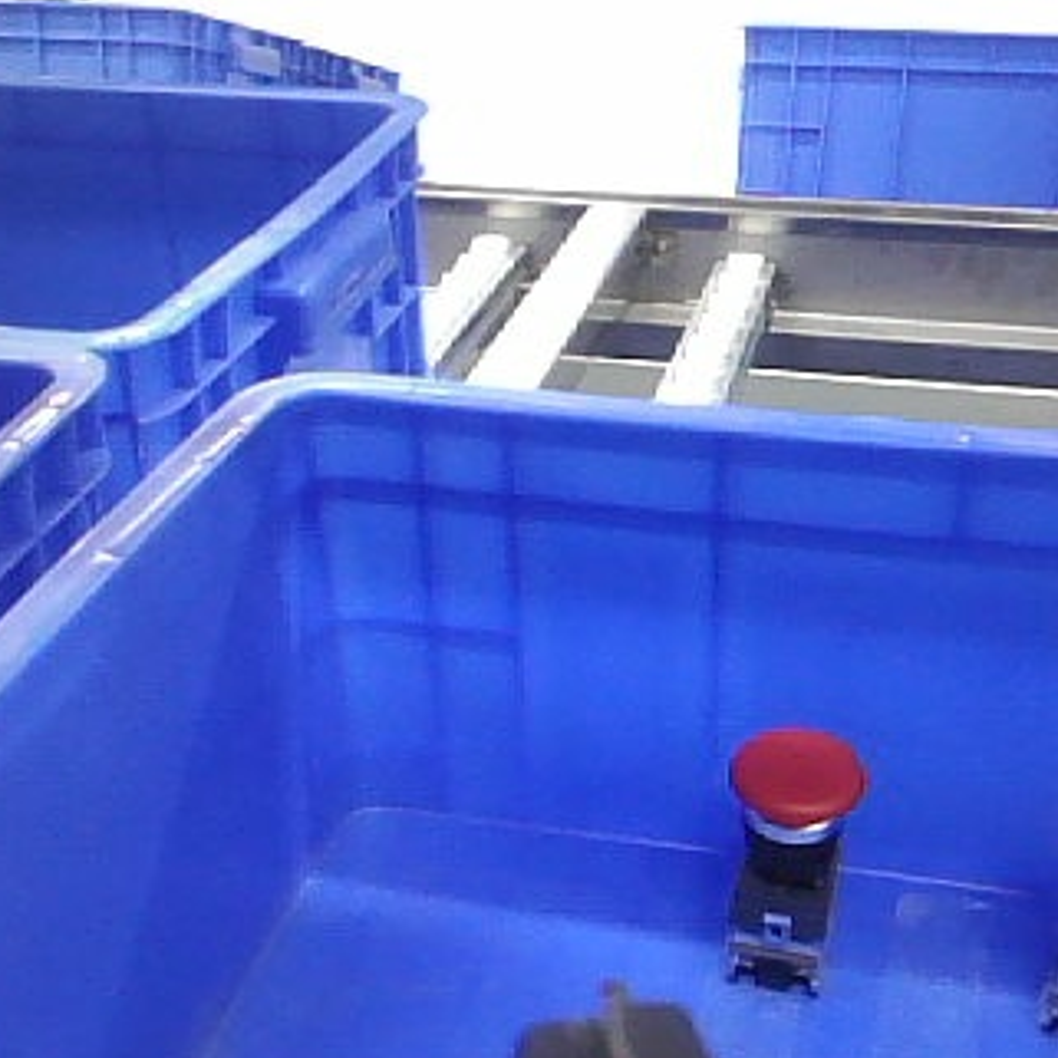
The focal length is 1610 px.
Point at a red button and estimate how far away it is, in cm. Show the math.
Pixel: (795, 772)
Edges: (733, 779), (868, 779)
Size in pixels = 868 − 733 = 135 px
True size ≈ 3.7 cm
Depth = focal length × true size ÷ size in pixels = 1610 × 3.7 ÷ 135 = 44.1 cm
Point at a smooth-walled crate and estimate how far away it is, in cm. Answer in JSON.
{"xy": [855, 113], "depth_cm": 116.2}
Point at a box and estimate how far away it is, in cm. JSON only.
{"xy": [136, 987], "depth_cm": 41.7}
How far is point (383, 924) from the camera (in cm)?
50.6
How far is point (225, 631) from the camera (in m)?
0.448
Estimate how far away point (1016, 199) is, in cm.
115.8
